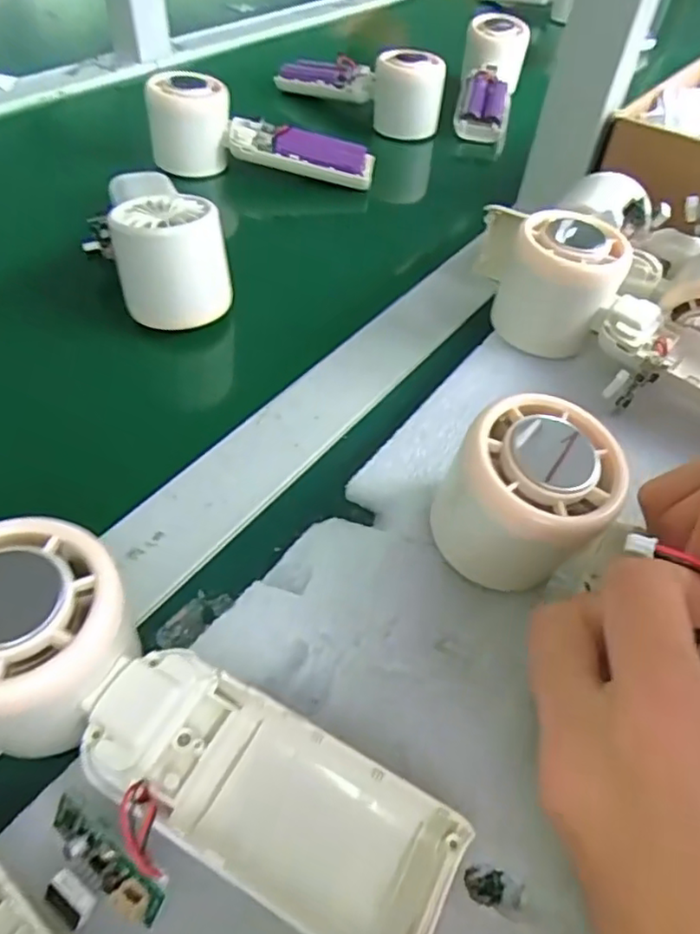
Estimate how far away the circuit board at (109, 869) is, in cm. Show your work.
Endpoints: (54, 816), (160, 911)
Physical size: about 3.6 cm
Size in pixels = sqrt((160 - 54)^2 + (911 - 816)^2) = 142 px
Focal length: about 620 px
Distance from the camera = focal length * physical size / size in pixels = 620 * 3.6 / 142 = 15.7 cm
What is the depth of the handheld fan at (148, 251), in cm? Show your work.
Endpoints: (156, 171), (156, 330)
Physical size: about 8.4 cm
Size in pixels = 330 - 171 = 159 px
Distance from the camera = focal length * physical size / size in pixels = 620 * 8.4 / 159 = 32.8 cm
